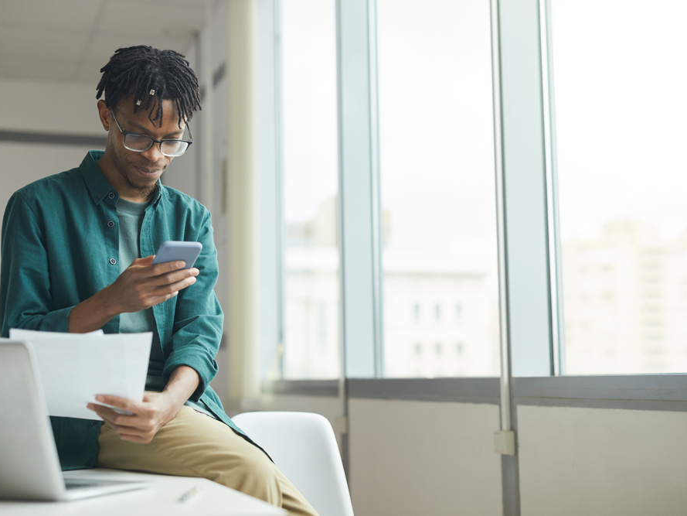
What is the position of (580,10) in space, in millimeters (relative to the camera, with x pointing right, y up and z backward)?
(651, 679, -1933)

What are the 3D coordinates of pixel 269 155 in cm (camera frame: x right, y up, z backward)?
(-42, 57, -394)

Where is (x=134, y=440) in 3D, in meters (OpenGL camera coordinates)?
(-0.31, -0.27, -1.03)

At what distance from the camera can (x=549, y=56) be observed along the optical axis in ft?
6.57

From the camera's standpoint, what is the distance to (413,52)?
9.55ft

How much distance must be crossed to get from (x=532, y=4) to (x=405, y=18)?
103cm

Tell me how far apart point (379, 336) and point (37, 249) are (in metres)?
1.87

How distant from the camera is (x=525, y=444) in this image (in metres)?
1.83

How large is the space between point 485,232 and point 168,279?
1.84 m

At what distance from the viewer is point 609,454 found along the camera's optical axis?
158 cm

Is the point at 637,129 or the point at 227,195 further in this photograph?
the point at 227,195

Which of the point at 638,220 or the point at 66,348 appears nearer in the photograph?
the point at 66,348

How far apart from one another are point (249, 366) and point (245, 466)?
259cm

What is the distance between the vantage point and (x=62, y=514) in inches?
27.9

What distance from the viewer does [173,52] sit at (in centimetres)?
139

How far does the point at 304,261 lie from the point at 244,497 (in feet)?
9.79

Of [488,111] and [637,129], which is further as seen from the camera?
[488,111]

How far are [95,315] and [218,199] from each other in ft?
10.5

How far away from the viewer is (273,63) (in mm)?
4002

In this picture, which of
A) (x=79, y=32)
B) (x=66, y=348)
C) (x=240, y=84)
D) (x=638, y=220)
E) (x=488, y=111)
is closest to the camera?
(x=66, y=348)

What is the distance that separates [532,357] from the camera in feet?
6.34

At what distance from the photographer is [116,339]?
85 centimetres

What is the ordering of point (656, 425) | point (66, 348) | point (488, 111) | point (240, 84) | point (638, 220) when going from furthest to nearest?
point (240, 84) > point (488, 111) > point (638, 220) > point (656, 425) > point (66, 348)
